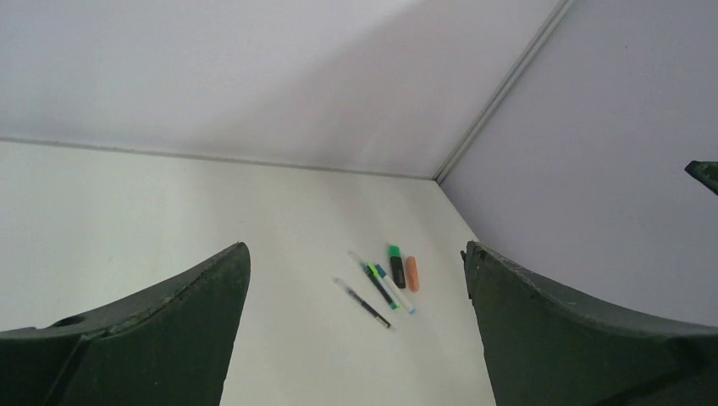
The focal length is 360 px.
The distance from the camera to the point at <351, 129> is 91cm.
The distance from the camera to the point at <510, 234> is 100cm.
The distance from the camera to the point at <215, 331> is 11cm.
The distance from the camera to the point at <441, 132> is 106cm.
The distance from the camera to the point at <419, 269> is 82cm.
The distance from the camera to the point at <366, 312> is 67cm.
